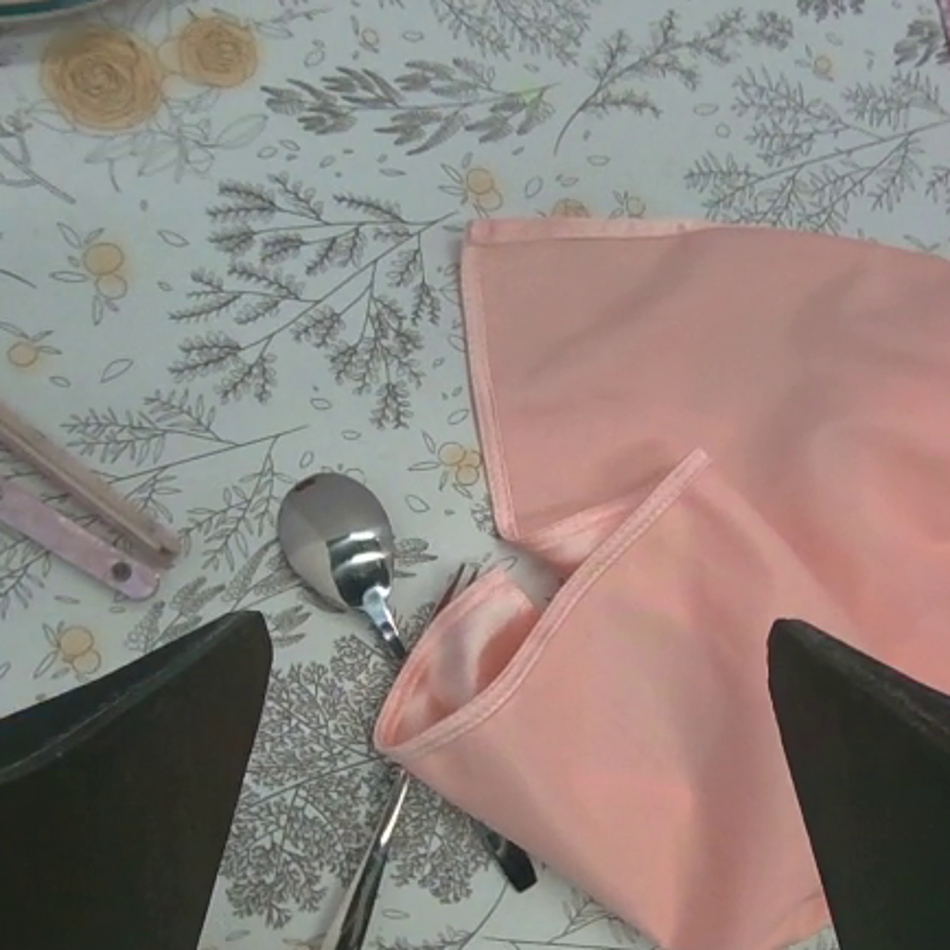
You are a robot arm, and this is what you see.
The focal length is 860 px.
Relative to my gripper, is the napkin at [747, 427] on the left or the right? Right.
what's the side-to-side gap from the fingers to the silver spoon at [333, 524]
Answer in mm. Left by 65 millimetres.
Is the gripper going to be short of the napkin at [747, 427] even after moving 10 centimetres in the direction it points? Yes.
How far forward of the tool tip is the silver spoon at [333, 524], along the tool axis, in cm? 11.2 centimetres.
